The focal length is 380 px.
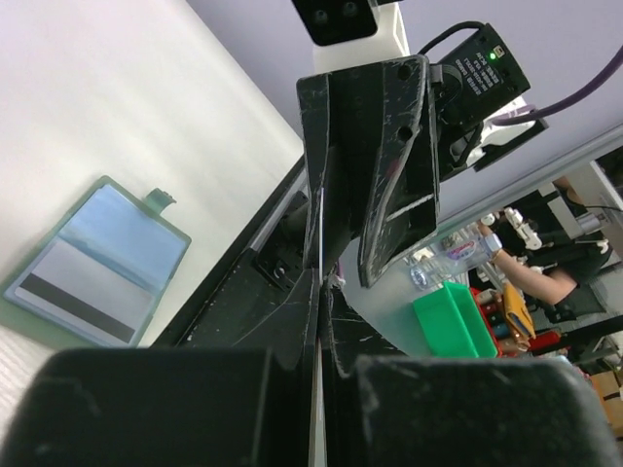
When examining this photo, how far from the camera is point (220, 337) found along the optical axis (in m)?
0.372

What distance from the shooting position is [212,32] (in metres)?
0.714

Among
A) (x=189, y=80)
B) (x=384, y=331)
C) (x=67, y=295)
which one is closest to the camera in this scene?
(x=67, y=295)

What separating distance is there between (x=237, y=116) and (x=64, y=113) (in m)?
0.271

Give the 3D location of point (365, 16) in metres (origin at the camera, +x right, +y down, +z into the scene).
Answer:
(0.027, -0.121, 0.209)

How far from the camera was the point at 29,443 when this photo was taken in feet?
0.097

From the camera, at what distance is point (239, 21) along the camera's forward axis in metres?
0.699

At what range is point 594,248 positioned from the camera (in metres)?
1.231

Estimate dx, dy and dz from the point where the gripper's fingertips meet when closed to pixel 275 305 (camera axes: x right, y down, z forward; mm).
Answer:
(-49, 64, 300)

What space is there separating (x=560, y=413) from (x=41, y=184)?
38.1 centimetres

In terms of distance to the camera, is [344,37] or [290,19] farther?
[290,19]

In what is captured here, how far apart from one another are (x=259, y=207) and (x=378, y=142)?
0.331 metres

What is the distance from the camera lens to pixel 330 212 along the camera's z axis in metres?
0.203

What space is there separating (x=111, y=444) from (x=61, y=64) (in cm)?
47.6

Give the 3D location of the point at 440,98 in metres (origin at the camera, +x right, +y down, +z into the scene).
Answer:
(0.086, -0.094, 0.263)

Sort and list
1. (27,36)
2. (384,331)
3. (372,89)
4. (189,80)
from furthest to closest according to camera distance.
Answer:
(384,331), (189,80), (27,36), (372,89)

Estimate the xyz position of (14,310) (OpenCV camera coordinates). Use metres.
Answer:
(-0.205, 0.052, 0.255)

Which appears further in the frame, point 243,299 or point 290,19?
point 290,19

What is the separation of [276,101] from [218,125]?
0.248 meters

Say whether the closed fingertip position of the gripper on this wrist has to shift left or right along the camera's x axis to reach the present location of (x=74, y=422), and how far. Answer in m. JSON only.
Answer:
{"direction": "left", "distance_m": 0.020}

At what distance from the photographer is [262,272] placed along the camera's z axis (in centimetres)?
45.9

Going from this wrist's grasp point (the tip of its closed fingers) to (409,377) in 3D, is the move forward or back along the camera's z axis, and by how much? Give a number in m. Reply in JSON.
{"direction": "back", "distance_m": 0.117}

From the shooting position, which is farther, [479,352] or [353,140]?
[479,352]

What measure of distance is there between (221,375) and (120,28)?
587 mm

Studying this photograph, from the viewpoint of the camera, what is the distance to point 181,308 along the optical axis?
36.1 centimetres

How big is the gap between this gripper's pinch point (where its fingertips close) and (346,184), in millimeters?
93

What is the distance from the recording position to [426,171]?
0.216 meters
